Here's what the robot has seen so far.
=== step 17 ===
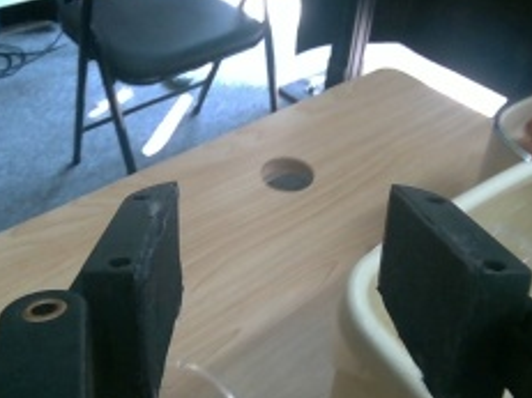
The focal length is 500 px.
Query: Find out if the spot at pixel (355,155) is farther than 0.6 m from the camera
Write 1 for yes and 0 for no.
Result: 0
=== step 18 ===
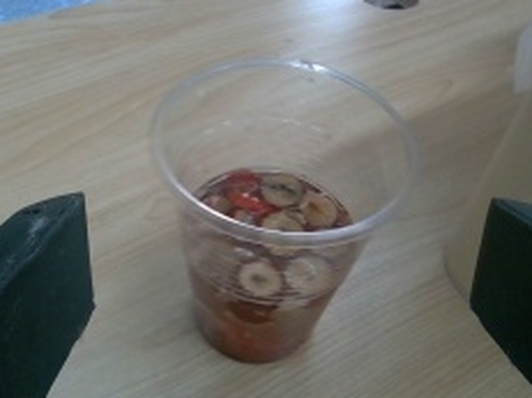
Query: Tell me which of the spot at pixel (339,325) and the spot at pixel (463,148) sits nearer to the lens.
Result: spot at pixel (339,325)
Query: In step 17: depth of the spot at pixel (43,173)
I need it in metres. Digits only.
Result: 1.346
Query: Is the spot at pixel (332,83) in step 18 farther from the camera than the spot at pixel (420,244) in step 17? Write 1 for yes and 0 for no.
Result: 1
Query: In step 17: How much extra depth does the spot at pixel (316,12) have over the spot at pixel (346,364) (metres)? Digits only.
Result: 1.267
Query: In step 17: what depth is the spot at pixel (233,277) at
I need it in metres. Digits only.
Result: 0.378
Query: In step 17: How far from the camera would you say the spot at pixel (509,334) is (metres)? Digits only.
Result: 0.077
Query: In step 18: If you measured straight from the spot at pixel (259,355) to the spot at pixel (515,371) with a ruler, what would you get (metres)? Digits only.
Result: 0.101
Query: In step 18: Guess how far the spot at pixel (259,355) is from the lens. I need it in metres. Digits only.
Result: 0.183
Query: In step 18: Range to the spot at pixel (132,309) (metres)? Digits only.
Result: 0.198
